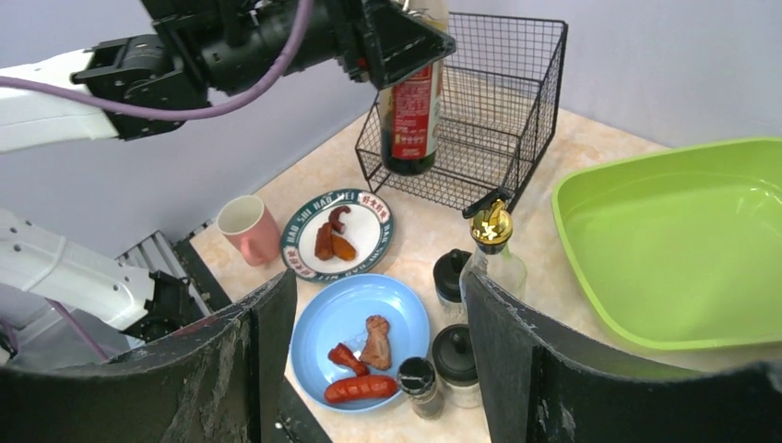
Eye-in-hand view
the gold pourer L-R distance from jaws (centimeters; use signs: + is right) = 8
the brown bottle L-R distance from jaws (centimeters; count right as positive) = 2
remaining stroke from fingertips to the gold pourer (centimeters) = 13
